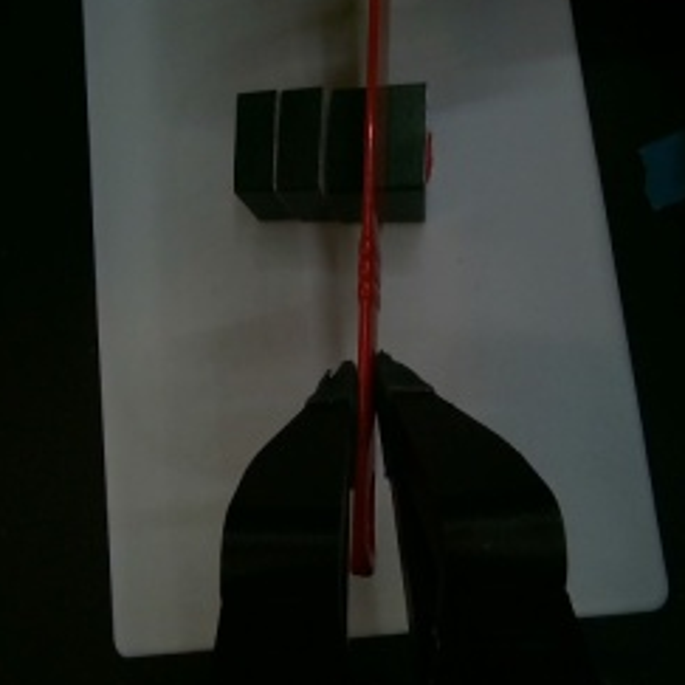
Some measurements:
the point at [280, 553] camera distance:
71mm
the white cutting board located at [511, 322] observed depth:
205mm
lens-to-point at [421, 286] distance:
214mm
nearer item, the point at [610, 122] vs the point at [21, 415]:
The point at [610, 122]
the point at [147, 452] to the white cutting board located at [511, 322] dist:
195mm
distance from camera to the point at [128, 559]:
238mm
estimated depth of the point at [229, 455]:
230mm
